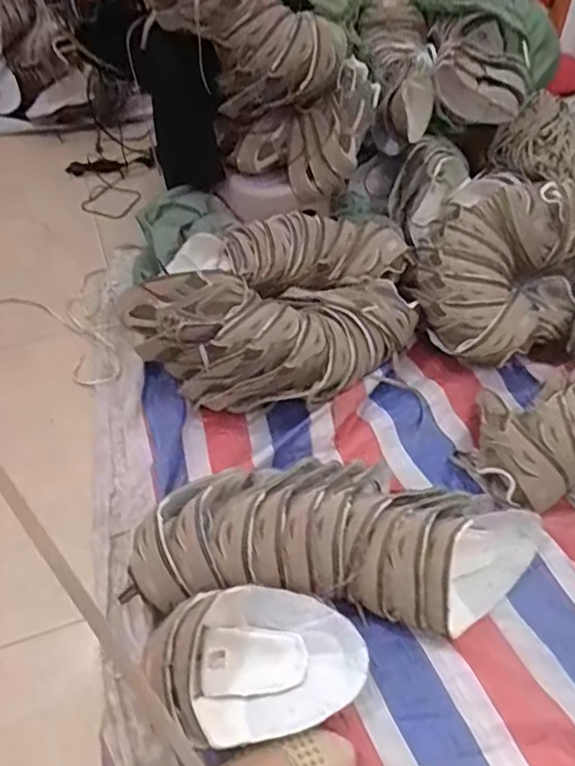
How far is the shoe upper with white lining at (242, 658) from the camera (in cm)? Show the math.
Endpoints: (143, 667), (369, 667)
True size ≈ 27.6 cm
Size in pixels = 369 − 143 = 226 px
Focal length ≈ 590 px
Depth = focal length × true size / size in pixels = 590 × 27.6 / 226 = 72.1 cm
